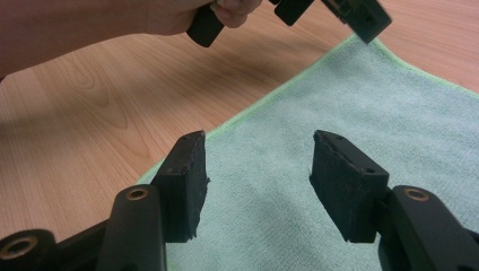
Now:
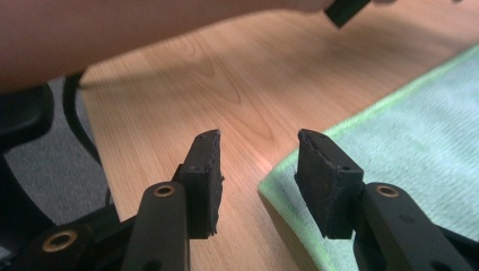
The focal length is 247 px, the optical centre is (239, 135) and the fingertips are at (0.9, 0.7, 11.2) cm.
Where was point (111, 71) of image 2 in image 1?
[9, 111]
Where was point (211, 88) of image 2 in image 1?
[103, 116]
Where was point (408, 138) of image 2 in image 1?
[253, 144]
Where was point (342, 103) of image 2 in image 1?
[212, 120]
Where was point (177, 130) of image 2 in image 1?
[65, 158]
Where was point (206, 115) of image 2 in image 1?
[93, 142]
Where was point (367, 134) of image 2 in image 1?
[222, 144]
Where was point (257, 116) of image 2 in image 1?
[138, 139]
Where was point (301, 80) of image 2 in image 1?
[182, 103]
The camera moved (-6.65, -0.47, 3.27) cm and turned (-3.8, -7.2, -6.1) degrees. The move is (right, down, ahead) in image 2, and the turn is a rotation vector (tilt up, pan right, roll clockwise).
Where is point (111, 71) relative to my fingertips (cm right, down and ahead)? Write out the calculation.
In image 1: (9, 111)
Lens distortion: small
Without the rotation = (9, 111) rotated by (3.8, 7.2, 6.1) degrees = (63, 77)
Parallax in x = 63 - 111 = -48 px
Pixels from centre = 63 - 239 = -176 px
Depth = (focal length · move right - pixels from centre · move ahead) / parallax = (247 · (-6.65) - (-176) · 3.27) / (-48) = (-1642.55 - (-575.52)) / (-48) = -1067.03 / (-48) = 22.2 cm
Right of the camera ≈ -11.7 cm
Down from the camera ≈ -5.7 cm
Offset = (right, down, depth) - fingertips = (-11.7, -5.7, 22.2) - (0.9, 0.7, 11.2) = (-12.6, -6.4, 11.0) cm
Between the fingers? no
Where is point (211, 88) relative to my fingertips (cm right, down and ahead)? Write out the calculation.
In image 1: (103, 116)
Lens distortion: small
Without the rotation = (103, 116) rotated by (3.8, 7.2, 6.1) degrees = (143, 89)
Parallax in x = 143 - 211 = -68 px
Pixels from centre = 143 - 239 = -96 px
Depth = (focal length · move right - pixels from centre · move ahead) / parallax = (247 · (-6.65) - (-96) · 3.27) / (-68) = (-1642.55 - (-313.92)) / (-68) = -1328.63 / (-68) = 19.5 cm
Right of the camera = (x - centre x) · depth / focal length = (211 - 239) · 19.5 / 247 = -2.2 cm
Down from the camera = (y - centre y) · depth / focal length = (88 - 135) · 19.5 / 247 = -3.7 cm
Offset = (right, down, depth) - fingertips = (-2.2, -3.7, 19.5) - (0.9, 0.7, 11.2) = (-3.1, -4.4, 8.3) cm
Between the fingers? no
